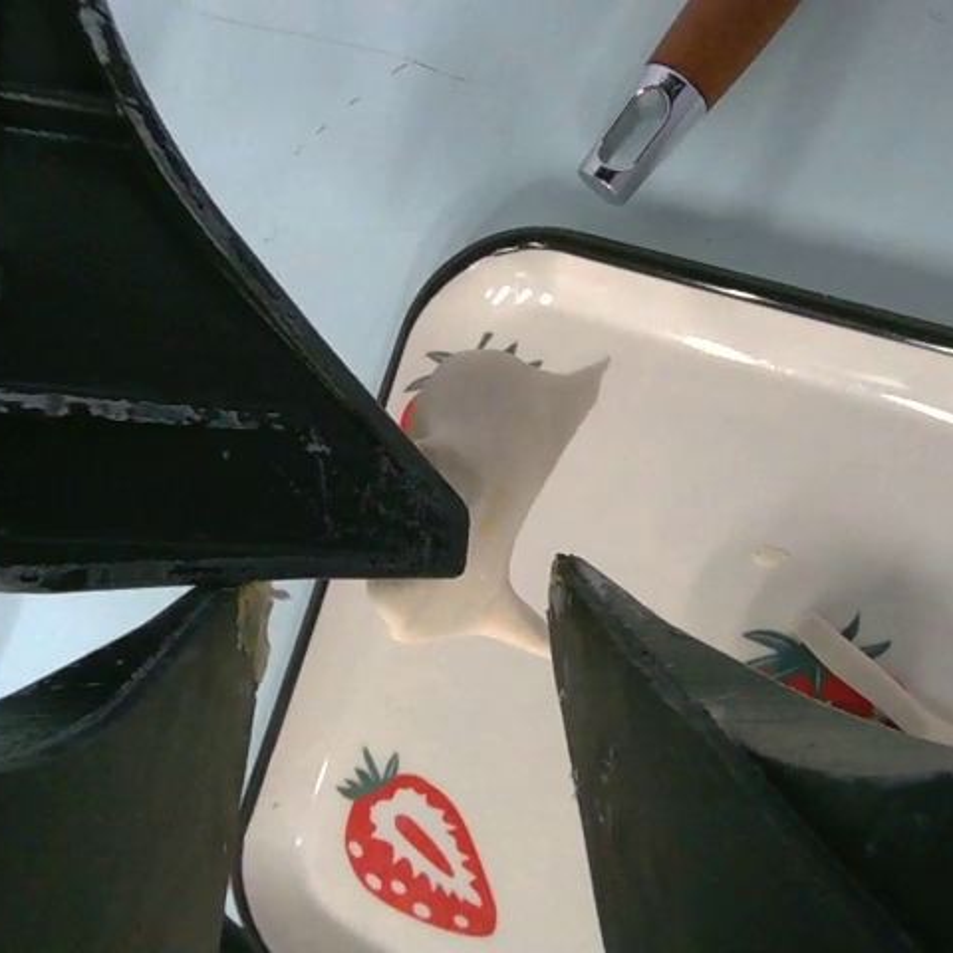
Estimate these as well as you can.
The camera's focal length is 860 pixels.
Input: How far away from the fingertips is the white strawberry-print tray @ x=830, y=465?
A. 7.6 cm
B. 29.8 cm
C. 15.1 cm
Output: C
